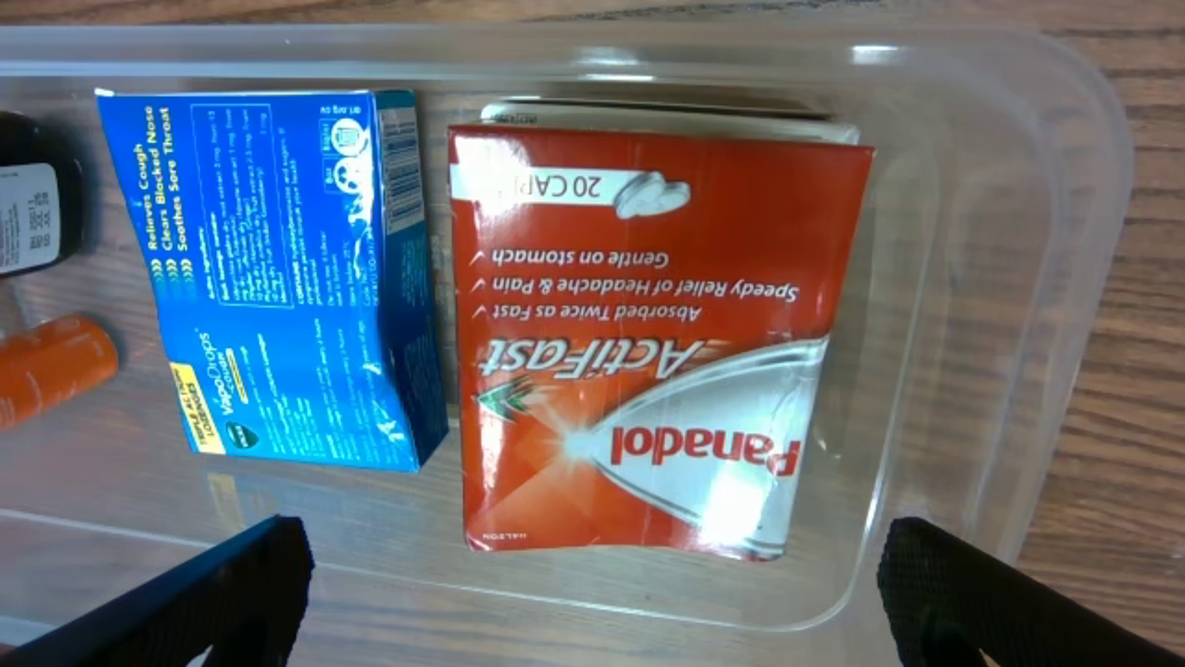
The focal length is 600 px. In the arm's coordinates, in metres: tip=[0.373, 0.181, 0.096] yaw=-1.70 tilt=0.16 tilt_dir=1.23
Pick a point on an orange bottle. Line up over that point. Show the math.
Orange bottle: at (56, 362)
Where the gripper would land: (642, 314)
Offset right in the image ≈ -0.208 m
Offset up in the image ≈ -0.025 m
Image right, in the arm's axes = (cos(yaw), sin(yaw)) = (cos(-1.70), sin(-1.70)) = (-0.129, -0.992)
Image up, in the arm's axes = (-sin(yaw), cos(yaw)) = (0.992, -0.129)
Move = offset right * image right + offset up * image up = -0.208 * (-0.129, -0.992) + (-0.025) * (0.992, -0.129) = (0.002, 0.210) m
Target = tip + move = (0.373, 0.181) + (0.002, 0.210) = (0.375, 0.391) m
Distance to move = sqrt(0.002^2 + 0.210^2) = 0.210 m
Lined up already (within 0.02 m)? 0.210 >= 0.02, so no
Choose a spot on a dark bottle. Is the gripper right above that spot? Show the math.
Dark bottle: at (37, 208)
Where the gripper would land: (642, 314)
Offset right in the image ≈ -0.195 m
Offset up in the image ≈ 0.030 m
Image right, in the arm's axes = (cos(yaw), sin(yaw)) = (cos(-1.70), sin(-1.70)) = (-0.129, -0.992)
Image up, in the arm's axes = (-sin(yaw), cos(yaw)) = (0.992, -0.129)
Move = offset right * image right + offset up * image up = -0.195 * (-0.129, -0.992) + 0.030 * (0.992, -0.129) = (0.055, 0.190) m
Target = tip + move = (0.373, 0.181) + (0.055, 0.190) = (0.428, 0.371) m
Distance to move = sqrt(0.055^2 + 0.190^2) = 0.198 m
Lined up (within 0.02 m)? 0.198 >= 0.02, so no
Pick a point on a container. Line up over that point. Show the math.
Container: at (1047, 278)
Where the gripper would land: (642, 314)
Offset right in the image ≈ 0.113 m
Offset up in the image ≈ 0.019 m
Image right, in the arm's axes = (cos(yaw), sin(yaw)) = (cos(-1.70), sin(-1.70)) = (-0.129, -0.992)
Image up, in the arm's axes = (-sin(yaw), cos(yaw)) = (0.992, -0.129)
Move = offset right * image right + offset up * image up = 0.113 * (-0.129, -0.992) + 0.019 * (0.992, -0.129) = (0.004, -0.115) m
Target = tip + move = (0.373, 0.181) + (0.004, -0.115) = (0.377, 0.066) m
Distance to move = sqrt(0.004^2 + (-0.115)^2) = 0.115 m
Lined up already (within 0.02 m)? 0.115 >= 0.02, so no
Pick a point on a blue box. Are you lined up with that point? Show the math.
Blue box: at (280, 278)
Where the gripper would land: (642, 314)
Offset right in the image ≈ -0.099 m
Offset up in the image ≈ 0.017 m
Image right, in the arm's axes = (cos(yaw), sin(yaw)) = (cos(-1.70), sin(-1.70)) = (-0.129, -0.992)
Image up, in the arm's axes = (-sin(yaw), cos(yaw)) = (0.992, -0.129)
Move = offset right * image right + offset up * image up = -0.099 * (-0.129, -0.992) + 0.017 * (0.992, -0.129) = (0.030, 0.096) m
Target = tip + move = (0.373, 0.181) + (0.030, 0.096) = (0.403, 0.277) m
Distance to move = sqrt(0.030^2 + 0.096^2) = 0.101 m
Lined up (within 0.02 m)? 0.101 >= 0.02, so no
